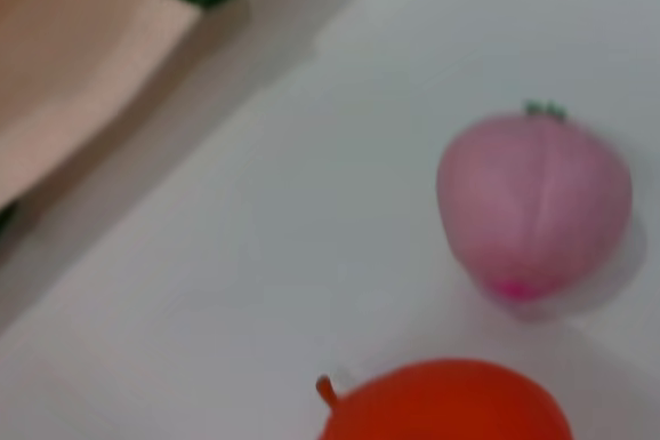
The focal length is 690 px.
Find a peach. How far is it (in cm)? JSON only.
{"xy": [534, 202], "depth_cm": 22.3}
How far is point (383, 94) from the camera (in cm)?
31.4
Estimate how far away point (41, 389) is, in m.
0.275
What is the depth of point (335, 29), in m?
0.342
